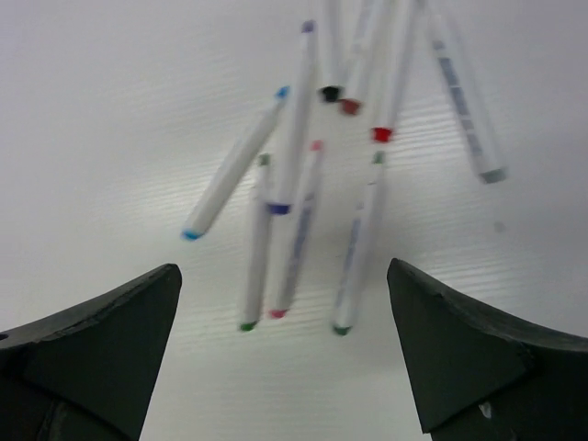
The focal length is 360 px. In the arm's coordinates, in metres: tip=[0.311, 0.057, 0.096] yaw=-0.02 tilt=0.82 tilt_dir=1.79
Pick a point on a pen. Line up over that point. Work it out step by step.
Pen: pixel (235, 164)
Going straight down, the gripper lands at: (316, 245)
Gap right in the image ≈ -0.049 m
Gap up in the image ≈ 0.049 m
Image right, in the arm's axes = (cos(yaw), sin(yaw)) = (cos(-0.02), sin(-0.02)) = (1.000, -0.020)
Image up, in the arm's axes = (-sin(yaw), cos(yaw)) = (0.020, 1.000)
Move = gap right × image right + gap up × image up = -0.049 × (1.000, -0.020) + 0.049 × (0.020, 1.000) = (-0.048, 0.050) m
Goal = tip + move = (0.311, 0.057) + (-0.048, 0.050) = (0.263, 0.107) m
Distance to move = √((-0.048)² + 0.050²) = 0.069 m
Lined up before the move (within 0.02 m)? 0.069 ≥ 0.02, so no
